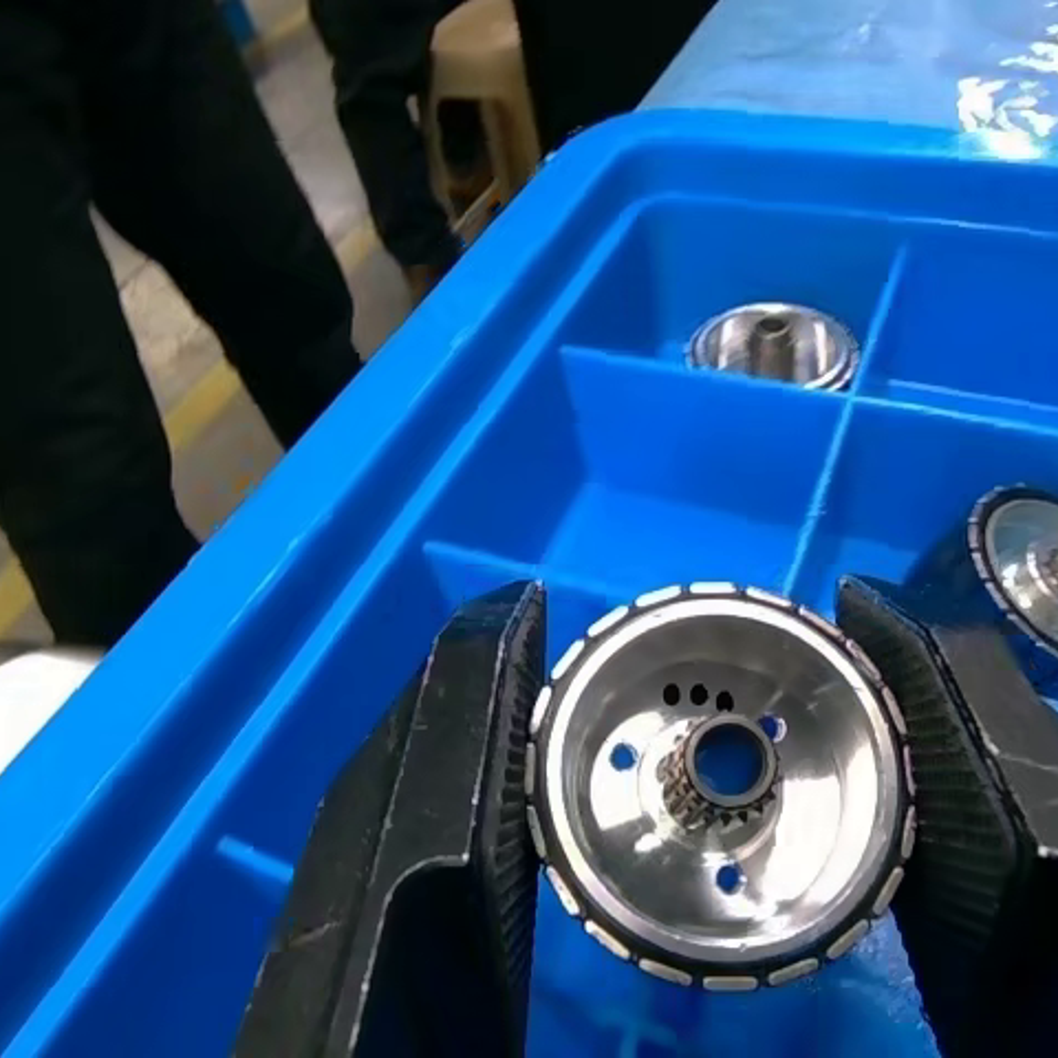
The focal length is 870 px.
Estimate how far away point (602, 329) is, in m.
0.184
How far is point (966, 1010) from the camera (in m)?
0.069
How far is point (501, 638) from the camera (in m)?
0.082
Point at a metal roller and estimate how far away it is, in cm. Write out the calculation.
Location: (721, 816)
Edges: (721, 585), (721, 988)
Apparent size = 988 - 585 = 403 px
True size ≈ 3.6 cm
Distance from the camera = focal length · true size / apparent size = 870 · 3.6 / 403 = 7.8 cm
